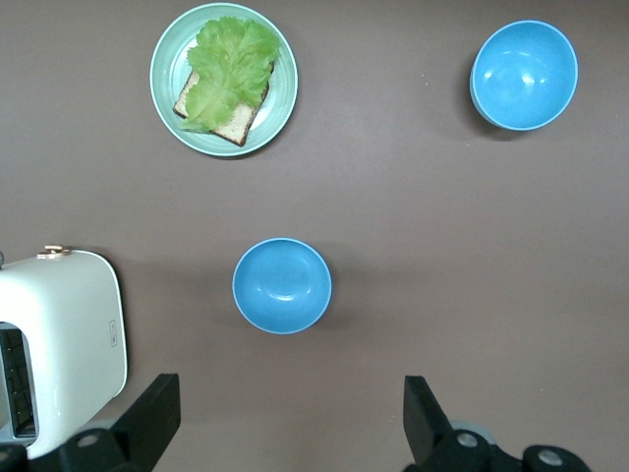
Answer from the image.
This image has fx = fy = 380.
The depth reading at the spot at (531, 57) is 51 cm.
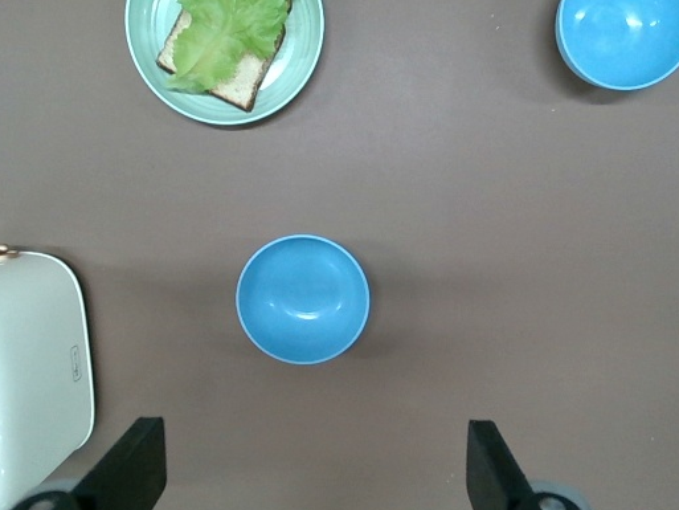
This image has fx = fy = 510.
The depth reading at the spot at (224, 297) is 57 cm.
